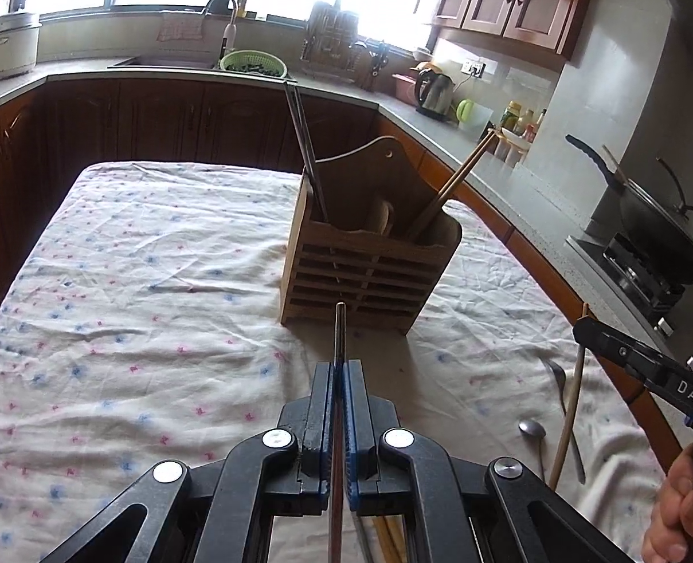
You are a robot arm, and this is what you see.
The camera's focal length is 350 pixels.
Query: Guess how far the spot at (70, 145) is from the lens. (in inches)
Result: 41.6 in
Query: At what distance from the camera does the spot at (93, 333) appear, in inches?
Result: 10.1 in
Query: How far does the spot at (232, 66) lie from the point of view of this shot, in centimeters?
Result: 132.7 cm
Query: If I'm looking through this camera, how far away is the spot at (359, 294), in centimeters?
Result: 33.8 cm
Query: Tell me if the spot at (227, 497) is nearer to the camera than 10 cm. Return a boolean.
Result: true
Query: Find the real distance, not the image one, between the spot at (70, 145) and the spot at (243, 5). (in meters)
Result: 1.076 m
